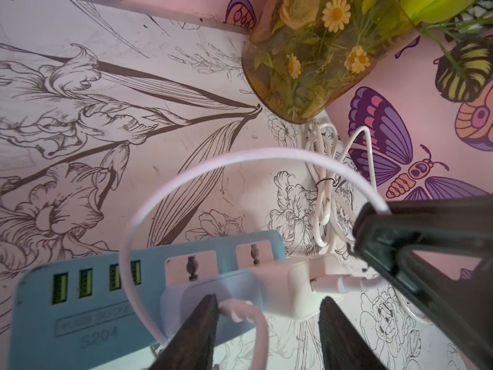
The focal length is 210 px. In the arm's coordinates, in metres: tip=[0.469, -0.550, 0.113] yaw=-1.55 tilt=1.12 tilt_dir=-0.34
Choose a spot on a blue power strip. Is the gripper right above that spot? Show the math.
Blue power strip: at (77, 326)
Where the gripper would land: (196, 313)
Error right in the image ≈ -0.067 m
Error up in the image ≈ -0.008 m
Image right, in the arm's axes = (cos(yaw), sin(yaw)) = (cos(-1.55), sin(-1.55)) = (0.021, -1.000)
Image up, in the arm's axes = (-sin(yaw), cos(yaw)) = (1.000, 0.021)
Move = error right * image right + error up * image up = -0.067 * (0.021, -1.000) + (-0.008) * (1.000, 0.021) = (-0.009, 0.067) m
New position = tip + move = (0.469, -0.550) + (-0.009, 0.067) = (0.460, -0.483) m
Length of the move = sqrt((-0.009)^2 + 0.067^2) = 0.068 m
Lined up (within 0.02 m)? 0.068 >= 0.02, so no
